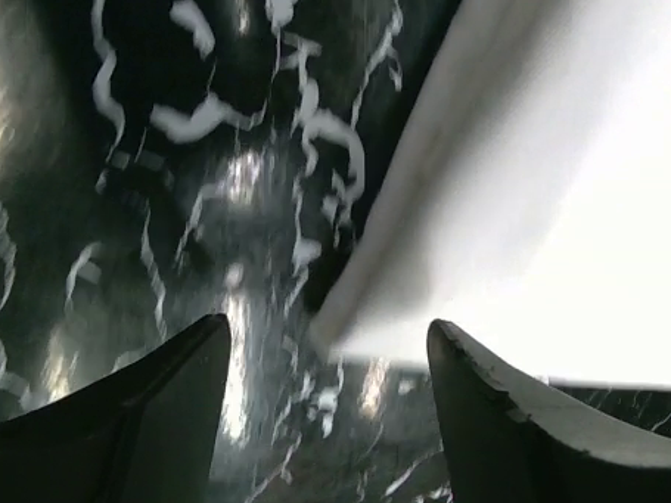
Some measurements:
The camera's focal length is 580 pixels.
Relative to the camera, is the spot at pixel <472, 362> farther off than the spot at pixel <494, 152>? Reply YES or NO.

NO.

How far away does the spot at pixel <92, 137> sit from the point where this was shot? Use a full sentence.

The camera sees the spot at pixel <92, 137> at a depth of 0.125 m.

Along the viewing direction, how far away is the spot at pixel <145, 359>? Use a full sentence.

The camera is separated from the spot at pixel <145, 359> by 0.108 m.

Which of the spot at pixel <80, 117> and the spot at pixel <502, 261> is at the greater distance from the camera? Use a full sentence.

As for the spot at pixel <80, 117> and the spot at pixel <502, 261>, the farther away is the spot at pixel <502, 261>.

